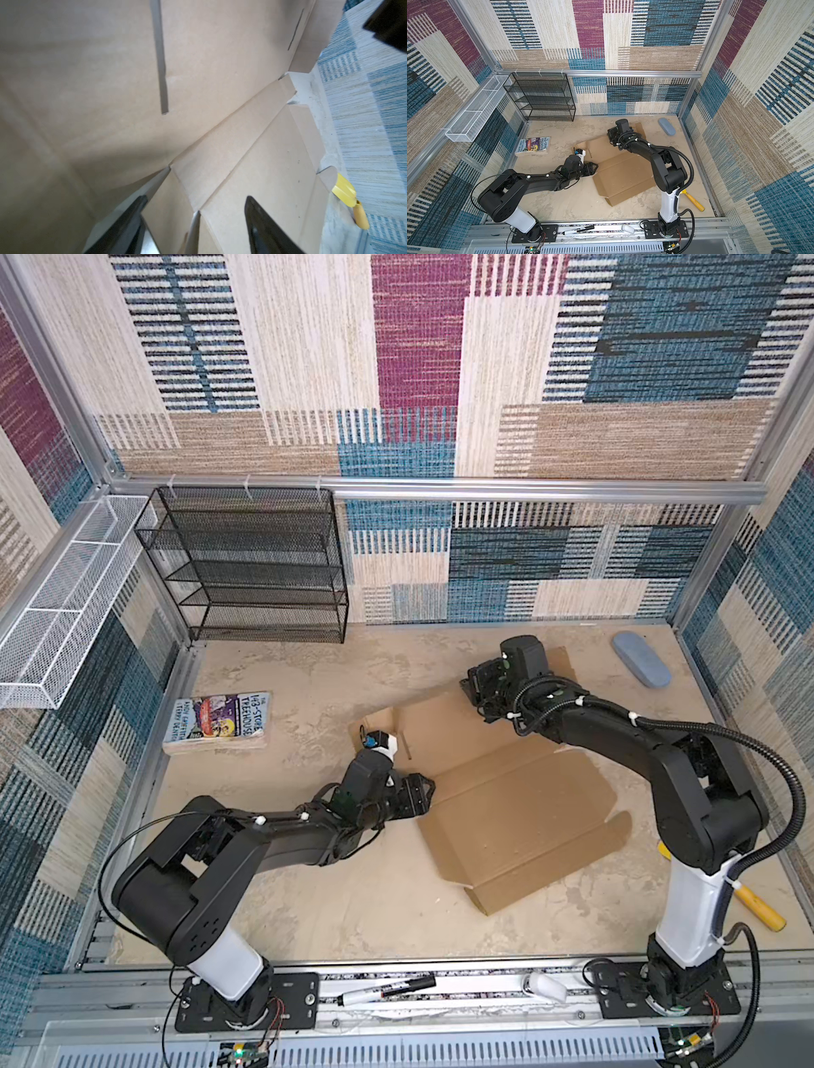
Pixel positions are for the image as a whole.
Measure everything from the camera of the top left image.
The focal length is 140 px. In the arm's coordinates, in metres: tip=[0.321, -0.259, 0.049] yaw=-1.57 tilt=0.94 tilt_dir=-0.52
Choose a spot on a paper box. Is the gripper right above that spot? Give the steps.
Paper box: pixel (220, 66)
Where the gripper would land: (176, 199)
Offset right in the image ≈ 0.020 m
Offset up in the image ≈ 0.103 m
Image right, in the arm's axes = (cos(yaw), sin(yaw)) = (cos(-1.57), sin(-1.57)) = (0.001, -1.000)
Image up, in the arm's axes = (-sin(yaw), cos(yaw)) = (1.000, 0.001)
Move = offset right * image right + offset up * image up = 0.020 * (0.001, -1.000) + 0.103 * (1.000, 0.001) = (0.103, -0.020) m
New position = tip + move = (0.321, -0.259) + (0.103, -0.020) = (0.424, -0.279) m
Distance to move = sqrt(0.103^2 + (-0.020)^2) = 0.105 m
Lined up (within 0.02 m)? 0.105 >= 0.02, so no
